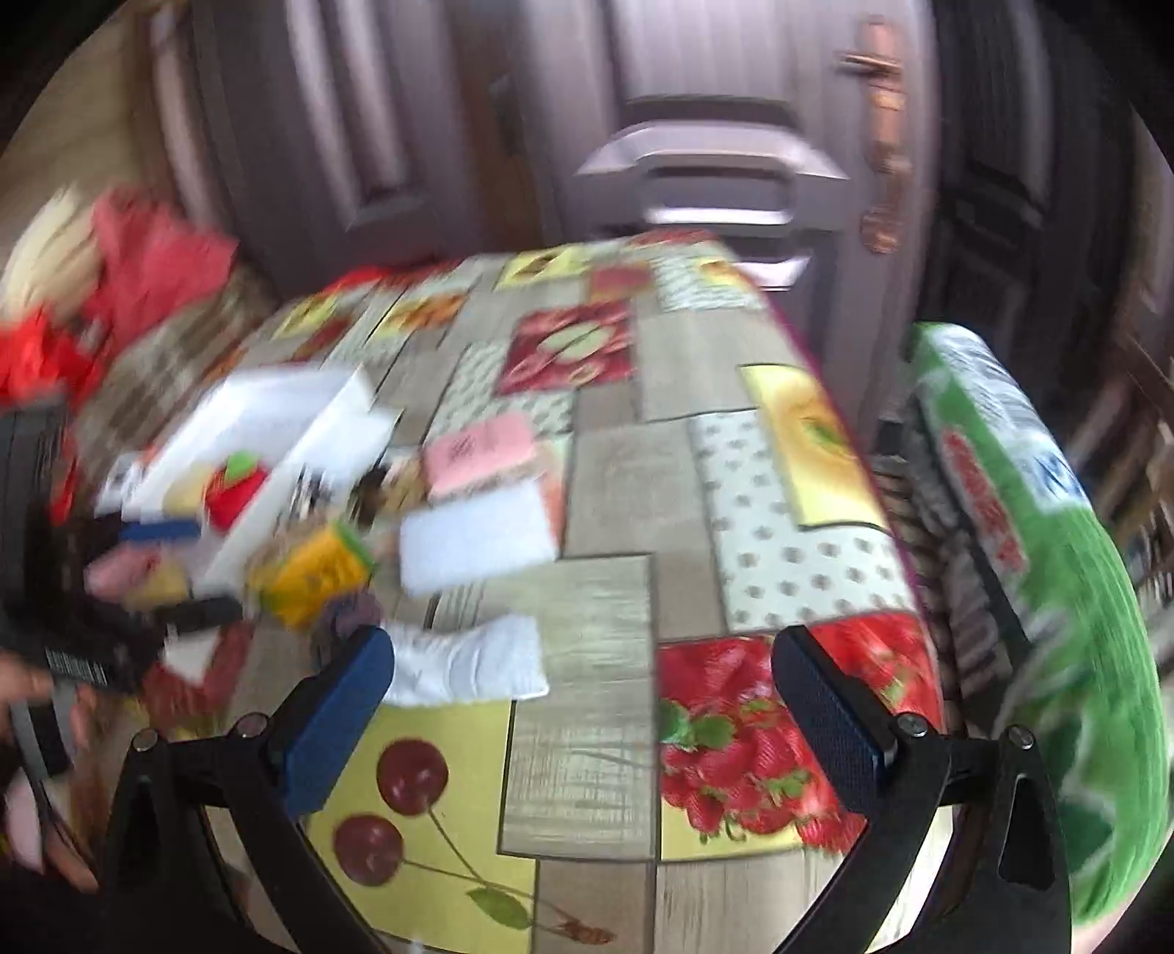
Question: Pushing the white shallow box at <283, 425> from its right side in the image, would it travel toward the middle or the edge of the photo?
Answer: the edge

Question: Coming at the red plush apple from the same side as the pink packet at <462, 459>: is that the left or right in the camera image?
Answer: right

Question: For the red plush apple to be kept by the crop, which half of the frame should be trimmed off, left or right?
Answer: right

